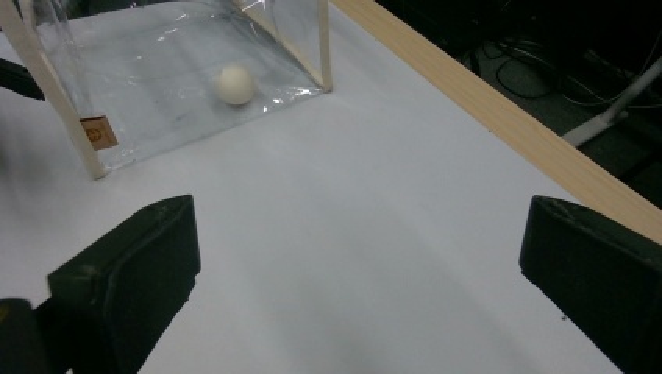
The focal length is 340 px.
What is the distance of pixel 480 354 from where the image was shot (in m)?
0.23

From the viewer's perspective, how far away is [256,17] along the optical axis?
1.485 feet

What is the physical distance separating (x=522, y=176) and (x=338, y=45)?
0.27 meters

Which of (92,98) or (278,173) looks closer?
(278,173)

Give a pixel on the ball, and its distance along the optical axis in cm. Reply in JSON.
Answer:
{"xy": [236, 84], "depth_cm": 33.8}

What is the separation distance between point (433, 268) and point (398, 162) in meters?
0.11

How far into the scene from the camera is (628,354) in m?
0.07

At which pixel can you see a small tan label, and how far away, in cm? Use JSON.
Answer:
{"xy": [97, 133], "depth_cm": 26.4}

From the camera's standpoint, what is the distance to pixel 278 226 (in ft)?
0.91

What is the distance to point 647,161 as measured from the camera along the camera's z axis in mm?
905

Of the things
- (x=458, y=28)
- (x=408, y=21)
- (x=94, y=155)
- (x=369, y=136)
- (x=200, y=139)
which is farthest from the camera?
(x=408, y=21)

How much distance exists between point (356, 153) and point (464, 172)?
0.11 meters

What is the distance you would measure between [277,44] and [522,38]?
173.5cm

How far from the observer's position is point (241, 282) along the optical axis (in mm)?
248

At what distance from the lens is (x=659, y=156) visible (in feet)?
2.88

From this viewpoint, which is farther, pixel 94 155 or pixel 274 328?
pixel 94 155

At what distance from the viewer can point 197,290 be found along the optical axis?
0.791ft

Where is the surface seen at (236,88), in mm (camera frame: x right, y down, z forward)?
(-94, -99, 339)

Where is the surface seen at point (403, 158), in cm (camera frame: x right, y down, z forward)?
(7.2, -2.8, 33.3)
